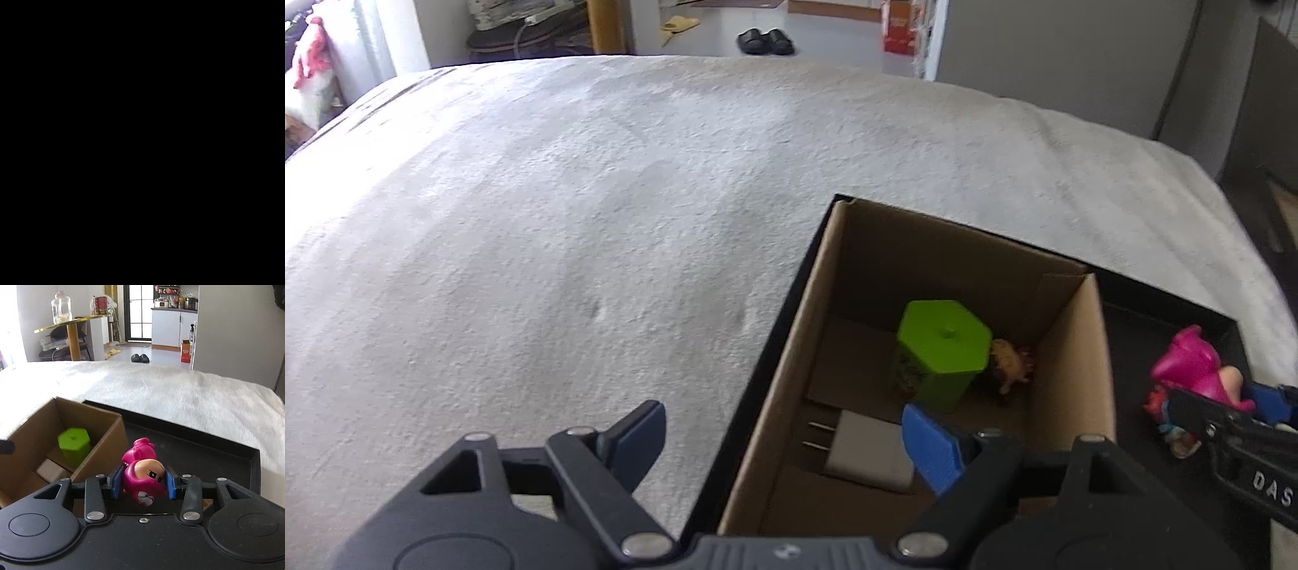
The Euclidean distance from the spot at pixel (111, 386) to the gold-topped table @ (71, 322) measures 60.7 cm.
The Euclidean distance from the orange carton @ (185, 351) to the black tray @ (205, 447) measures 203.5 cm.
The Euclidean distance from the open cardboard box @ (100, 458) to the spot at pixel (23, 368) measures 111.9 cm.
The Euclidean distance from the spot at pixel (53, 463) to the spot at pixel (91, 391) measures 31.8 cm.
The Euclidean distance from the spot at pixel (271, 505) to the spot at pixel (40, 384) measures 78.7 cm.
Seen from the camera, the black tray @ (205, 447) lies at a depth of 30.6 cm.
